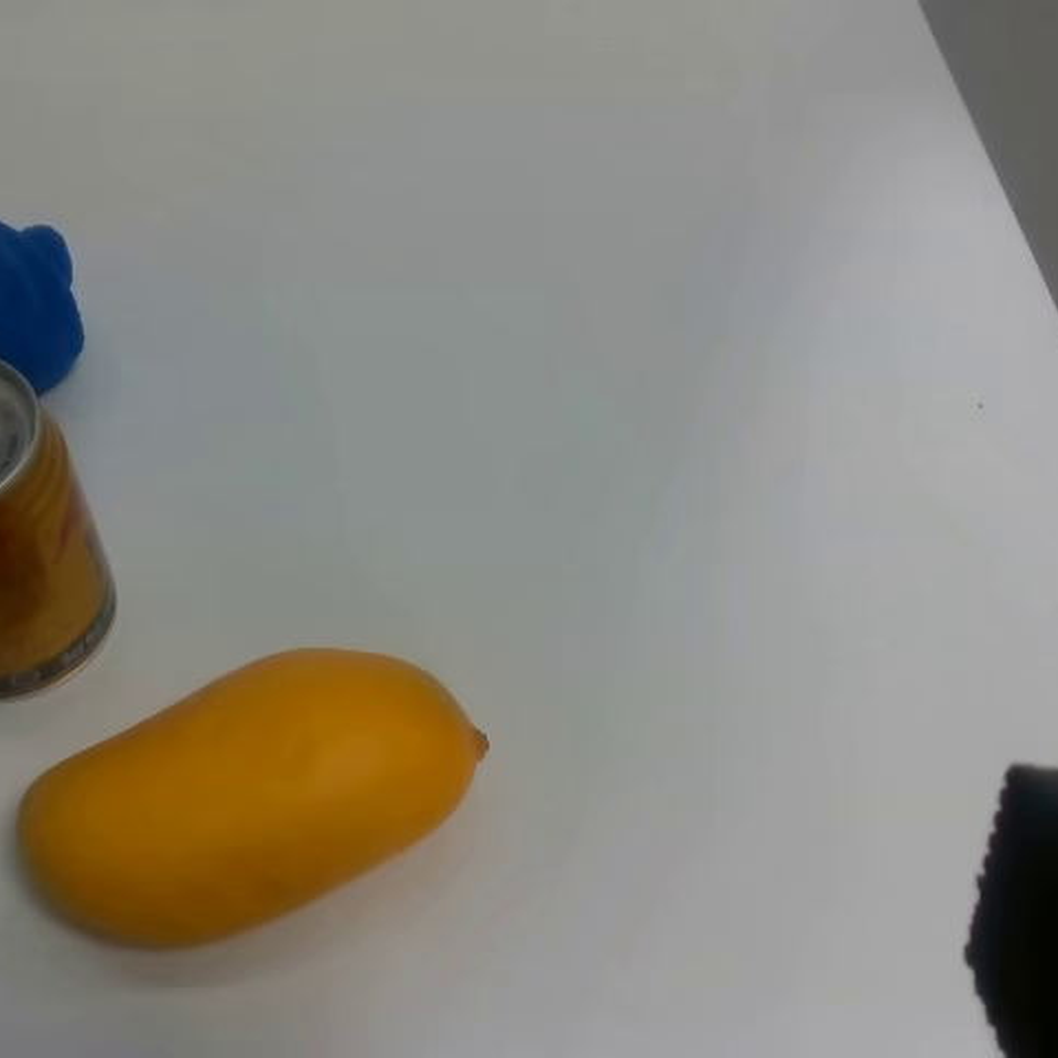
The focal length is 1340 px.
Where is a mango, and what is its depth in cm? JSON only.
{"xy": [307, 765], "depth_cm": 34.7}
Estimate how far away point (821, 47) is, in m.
0.625
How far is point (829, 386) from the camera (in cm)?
50.0
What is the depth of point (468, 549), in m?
0.453
